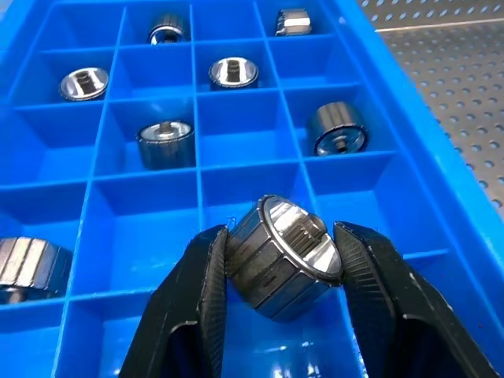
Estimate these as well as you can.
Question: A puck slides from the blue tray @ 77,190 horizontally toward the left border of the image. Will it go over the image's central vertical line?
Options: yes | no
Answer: no

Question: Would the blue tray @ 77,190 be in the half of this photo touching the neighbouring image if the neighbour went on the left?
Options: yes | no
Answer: yes

